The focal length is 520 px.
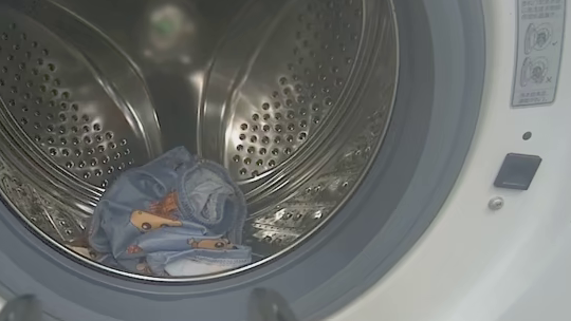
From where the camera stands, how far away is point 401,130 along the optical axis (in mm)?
326

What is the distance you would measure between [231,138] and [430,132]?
0.323 meters

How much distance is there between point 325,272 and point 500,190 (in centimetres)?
11.2

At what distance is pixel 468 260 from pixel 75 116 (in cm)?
38.4

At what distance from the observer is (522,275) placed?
0.352 m

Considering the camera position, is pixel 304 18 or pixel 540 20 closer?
pixel 540 20

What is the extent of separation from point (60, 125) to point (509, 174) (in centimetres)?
39.9

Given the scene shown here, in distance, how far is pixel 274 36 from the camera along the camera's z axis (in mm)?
567

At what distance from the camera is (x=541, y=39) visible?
29.6cm

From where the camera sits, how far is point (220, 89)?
0.579m

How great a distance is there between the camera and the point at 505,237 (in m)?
0.349

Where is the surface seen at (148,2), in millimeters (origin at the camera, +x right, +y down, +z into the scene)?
(-134, -157, 511)

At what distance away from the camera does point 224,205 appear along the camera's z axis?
478 mm

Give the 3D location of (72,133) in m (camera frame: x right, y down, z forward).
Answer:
(-0.220, -0.030, 0.517)

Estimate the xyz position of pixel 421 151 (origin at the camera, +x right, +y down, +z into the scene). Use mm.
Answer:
(73, -4, 312)

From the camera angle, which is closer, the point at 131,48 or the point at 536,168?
the point at 536,168

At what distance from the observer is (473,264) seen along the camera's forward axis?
0.356m

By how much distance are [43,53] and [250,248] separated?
0.279 m

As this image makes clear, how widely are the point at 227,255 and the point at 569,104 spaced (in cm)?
25.0

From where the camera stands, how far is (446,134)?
306mm

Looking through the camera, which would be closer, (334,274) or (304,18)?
(334,274)
